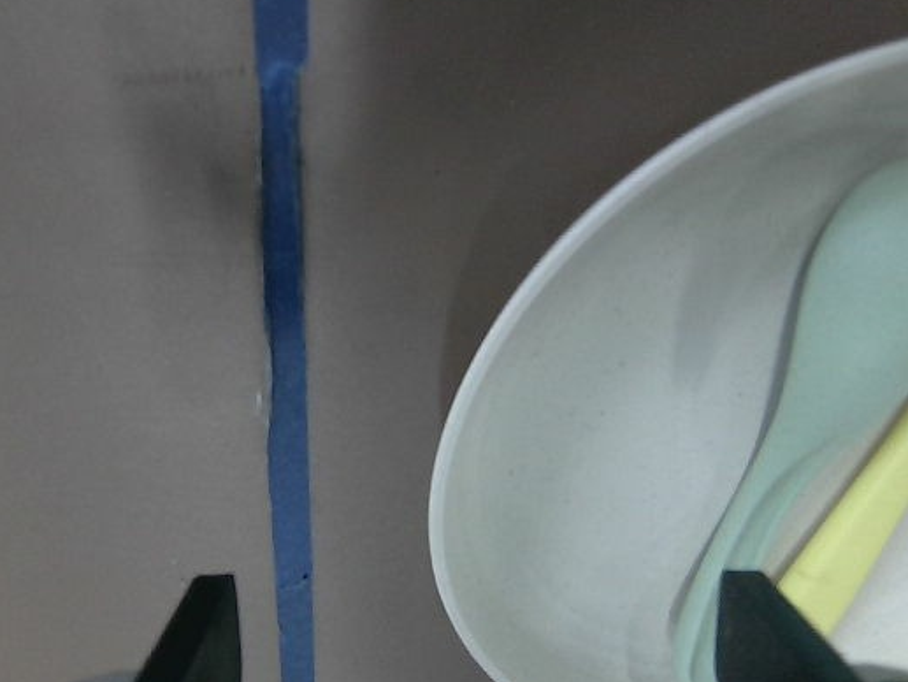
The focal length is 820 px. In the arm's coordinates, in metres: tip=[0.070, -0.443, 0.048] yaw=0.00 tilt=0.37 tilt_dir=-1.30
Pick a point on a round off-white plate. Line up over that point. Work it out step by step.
Round off-white plate: at (605, 422)
Spot straight below the gripper: (457, 494)
Error right in the picture ≈ 0.041 m
Error up in the picture ≈ 0.000 m
Picture right, in the arm's axes = (cos(yaw), sin(yaw)) = (cos(0.00), sin(0.00)) = (1.000, 0.000)
Picture up, in the arm's axes = (-sin(yaw), cos(yaw)) = (0.000, 1.000)
Move = error right × picture right + error up × picture up = 0.041 × (1.000, 0.000) + 0.000 × (0.000, 1.000) = (0.041, 0.000) m
New position = tip + move = (0.070, -0.443) + (0.041, 0.000) = (0.111, -0.443) m
Distance to move = √(0.041² + 0.000²) = 0.041 m
Lined up already (within 0.02 m)? 0.041 ≥ 0.02, so no
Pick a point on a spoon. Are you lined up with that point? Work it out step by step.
Spoon: at (882, 289)
Spot straight below the gripper: (457, 494)
Error right in the picture ≈ 0.096 m
Error up in the picture ≈ 0.039 m
Picture right, in the arm's axes = (cos(yaw), sin(yaw)) = (cos(0.00), sin(0.00)) = (1.000, 0.000)
Picture up, in the arm's axes = (-sin(yaw), cos(yaw)) = (0.000, 1.000)
Move = error right × picture right + error up × picture up = 0.096 × (1.000, 0.000) + 0.039 × (0.000, 1.000) = (0.096, 0.039) m
New position = tip + move = (0.070, -0.443) + (0.096, 0.039) = (0.166, -0.404) m
Distance to move = √(0.096² + 0.039²) = 0.104 m
Lined up (within 0.02 m)? 0.104 ≥ 0.02, so no
